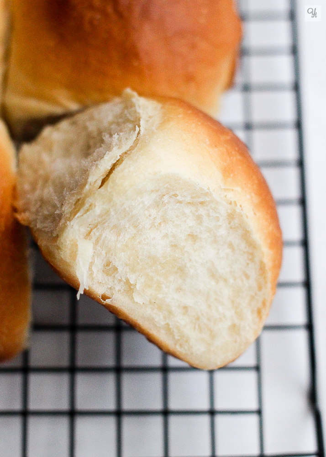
the bread roll at column 156, row 221, width
Answer in a sentence.

In reality, the bread roll at column 156, row 221 is 5.9 cm wide.

Depth reading at the bread roll at column 156, row 221? Answer in a sentence.

Seen from the camera, the bread roll at column 156, row 221 lies at a depth of 16.5 cm.

